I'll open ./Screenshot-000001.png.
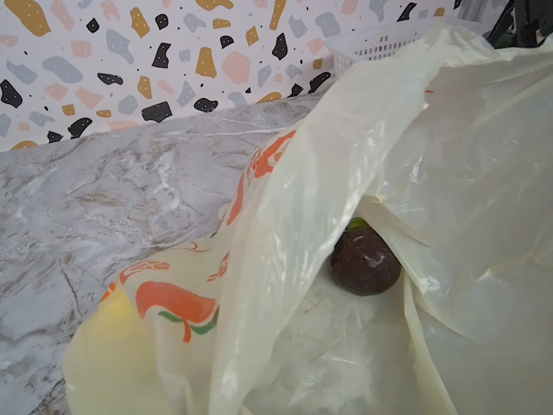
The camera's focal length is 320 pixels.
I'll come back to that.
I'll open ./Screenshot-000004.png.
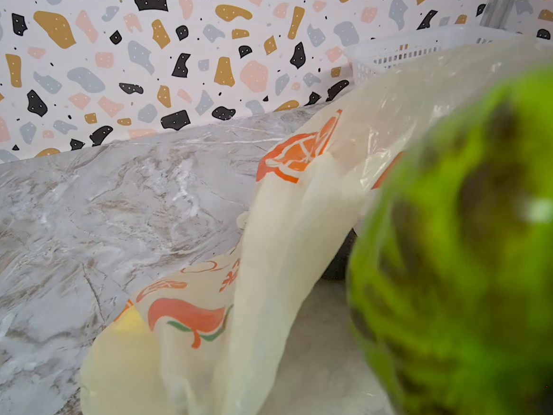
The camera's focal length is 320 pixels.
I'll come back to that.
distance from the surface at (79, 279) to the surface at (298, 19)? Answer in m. 0.558 meters
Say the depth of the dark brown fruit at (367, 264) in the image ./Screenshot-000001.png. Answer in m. 0.302 meters
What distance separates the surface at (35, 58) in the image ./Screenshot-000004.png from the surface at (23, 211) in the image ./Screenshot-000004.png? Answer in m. 0.247 meters
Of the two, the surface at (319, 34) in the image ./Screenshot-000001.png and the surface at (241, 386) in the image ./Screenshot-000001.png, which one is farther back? the surface at (319, 34) in the image ./Screenshot-000001.png
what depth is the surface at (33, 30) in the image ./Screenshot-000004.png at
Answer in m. 0.449 meters
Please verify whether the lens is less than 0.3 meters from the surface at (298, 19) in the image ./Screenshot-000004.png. no
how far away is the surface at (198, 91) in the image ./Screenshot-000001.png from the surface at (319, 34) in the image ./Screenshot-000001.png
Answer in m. 0.261 meters
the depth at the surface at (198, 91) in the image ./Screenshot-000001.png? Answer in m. 0.622 meters
